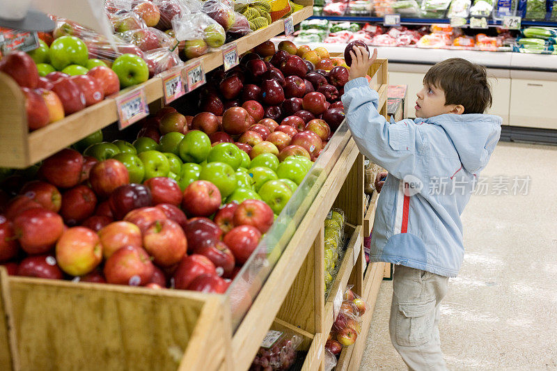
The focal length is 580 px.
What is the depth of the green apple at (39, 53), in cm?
145.3
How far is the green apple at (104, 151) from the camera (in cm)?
158.6
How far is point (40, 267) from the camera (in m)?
1.136
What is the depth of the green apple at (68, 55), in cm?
143.2
